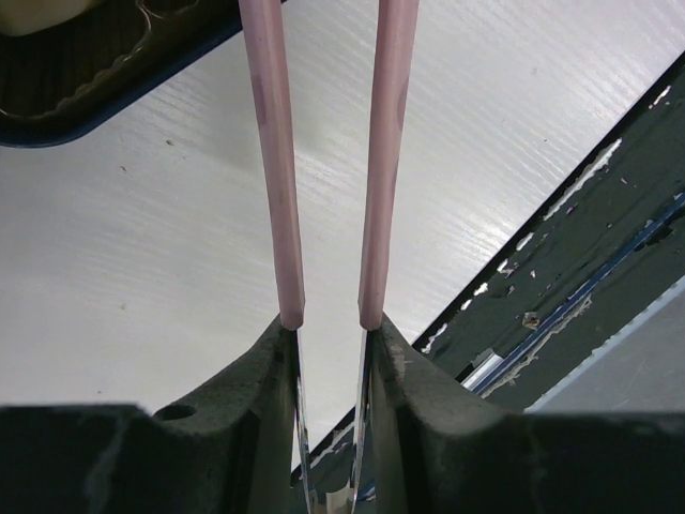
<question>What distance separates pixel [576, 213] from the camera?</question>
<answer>22.8 cm</answer>
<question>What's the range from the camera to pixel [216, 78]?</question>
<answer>15.9 cm</answer>
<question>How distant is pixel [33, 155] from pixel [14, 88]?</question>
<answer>6.9 cm</answer>
